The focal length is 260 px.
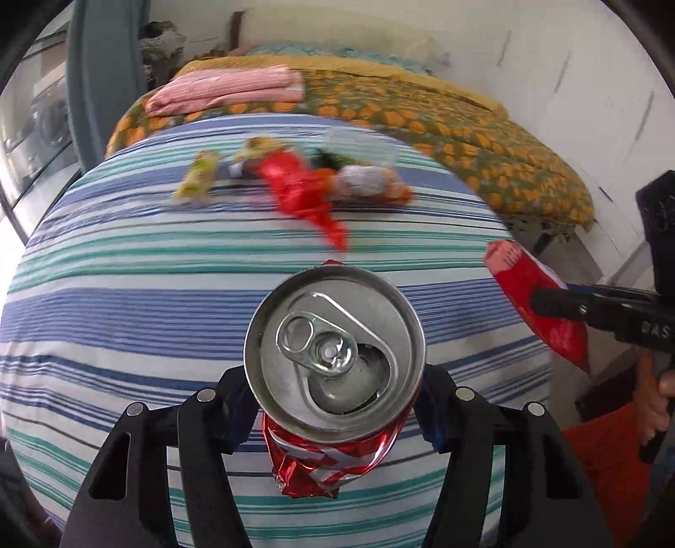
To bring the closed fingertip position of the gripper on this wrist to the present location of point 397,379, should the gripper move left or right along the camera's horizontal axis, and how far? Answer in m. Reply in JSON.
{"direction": "right", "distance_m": 0.018}

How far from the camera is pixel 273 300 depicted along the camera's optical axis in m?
0.08

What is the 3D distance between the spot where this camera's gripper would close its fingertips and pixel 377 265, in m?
0.10

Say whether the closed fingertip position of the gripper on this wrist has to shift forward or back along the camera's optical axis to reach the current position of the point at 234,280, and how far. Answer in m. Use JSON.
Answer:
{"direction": "forward", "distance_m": 0.049}

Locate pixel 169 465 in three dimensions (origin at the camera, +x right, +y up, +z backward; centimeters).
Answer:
(-9.4, -10.3, -9.4)

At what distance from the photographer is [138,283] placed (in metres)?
0.16

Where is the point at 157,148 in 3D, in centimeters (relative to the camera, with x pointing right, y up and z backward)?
(-28.9, 21.5, -29.8)

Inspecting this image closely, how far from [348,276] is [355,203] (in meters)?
0.20

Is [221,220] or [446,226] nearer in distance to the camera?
[221,220]

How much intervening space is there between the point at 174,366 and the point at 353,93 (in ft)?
2.31

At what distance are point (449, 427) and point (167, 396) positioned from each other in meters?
0.15

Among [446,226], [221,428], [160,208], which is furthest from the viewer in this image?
[446,226]

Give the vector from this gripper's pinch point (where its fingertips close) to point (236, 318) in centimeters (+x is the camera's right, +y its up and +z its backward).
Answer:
(-6.7, 1.0, -3.0)

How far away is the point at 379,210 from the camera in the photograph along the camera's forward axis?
0.848 feet

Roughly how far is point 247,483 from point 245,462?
0.01m

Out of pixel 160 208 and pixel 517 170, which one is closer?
pixel 160 208

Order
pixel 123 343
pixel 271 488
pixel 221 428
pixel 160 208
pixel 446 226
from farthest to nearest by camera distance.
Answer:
1. pixel 446 226
2. pixel 160 208
3. pixel 123 343
4. pixel 271 488
5. pixel 221 428

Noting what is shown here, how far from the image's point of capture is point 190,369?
13.4cm

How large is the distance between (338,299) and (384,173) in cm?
19.4

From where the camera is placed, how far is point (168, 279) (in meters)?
0.17

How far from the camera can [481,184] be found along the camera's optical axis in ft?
1.78

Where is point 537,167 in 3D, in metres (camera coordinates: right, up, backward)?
(0.693, 0.396, -0.623)

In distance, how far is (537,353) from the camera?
17.7cm

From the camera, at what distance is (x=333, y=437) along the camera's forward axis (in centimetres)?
6.1

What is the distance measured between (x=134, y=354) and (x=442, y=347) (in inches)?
8.50

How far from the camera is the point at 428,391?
79mm

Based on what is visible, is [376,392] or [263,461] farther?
[263,461]
